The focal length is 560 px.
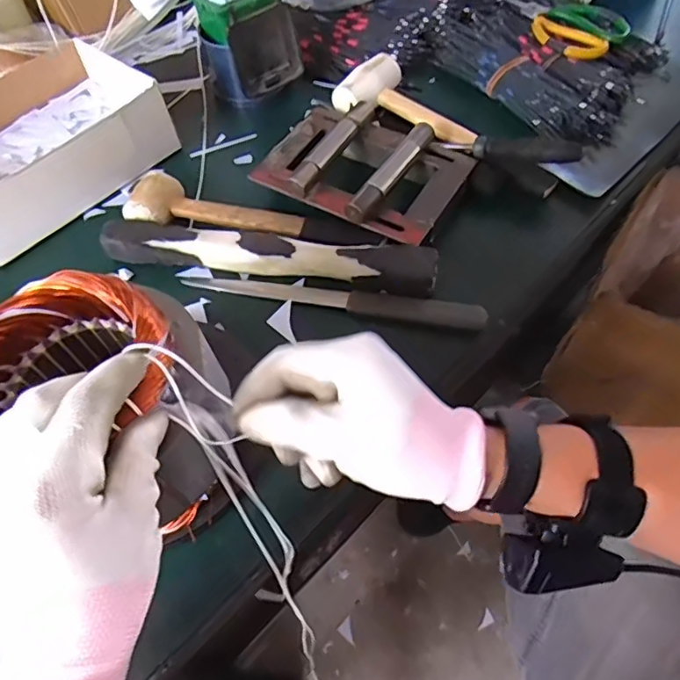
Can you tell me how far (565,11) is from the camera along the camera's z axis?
0.680m

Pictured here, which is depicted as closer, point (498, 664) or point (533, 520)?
point (533, 520)

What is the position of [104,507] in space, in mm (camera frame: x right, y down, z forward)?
(-107, 76, 251)

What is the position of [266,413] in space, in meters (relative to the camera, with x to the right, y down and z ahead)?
(-0.038, 0.038, 0.289)

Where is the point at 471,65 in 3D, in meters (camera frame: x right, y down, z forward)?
(0.153, -0.321, 0.648)

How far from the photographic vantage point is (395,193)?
615 millimetres

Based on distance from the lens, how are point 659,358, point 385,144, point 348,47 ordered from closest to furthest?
1. point 385,144
2. point 348,47
3. point 659,358

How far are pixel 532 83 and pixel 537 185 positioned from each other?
140mm

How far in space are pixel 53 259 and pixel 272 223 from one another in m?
0.237

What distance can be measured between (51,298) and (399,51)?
1.782 feet

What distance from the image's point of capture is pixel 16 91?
0.658m

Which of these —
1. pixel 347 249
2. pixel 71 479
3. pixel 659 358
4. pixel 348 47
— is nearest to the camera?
pixel 71 479

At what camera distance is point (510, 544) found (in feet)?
1.108

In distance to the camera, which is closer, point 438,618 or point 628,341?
point 628,341

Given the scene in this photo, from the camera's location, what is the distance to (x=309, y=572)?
1032mm

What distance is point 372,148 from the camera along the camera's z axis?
586 mm

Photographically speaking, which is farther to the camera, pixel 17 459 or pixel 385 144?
pixel 385 144

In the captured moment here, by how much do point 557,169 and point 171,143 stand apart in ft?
1.388

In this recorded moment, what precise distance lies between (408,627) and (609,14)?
3.389 feet

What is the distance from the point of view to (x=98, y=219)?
59.9cm

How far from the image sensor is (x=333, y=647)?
101.0 centimetres

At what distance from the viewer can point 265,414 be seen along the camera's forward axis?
289 millimetres

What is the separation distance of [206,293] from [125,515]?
0.298 meters
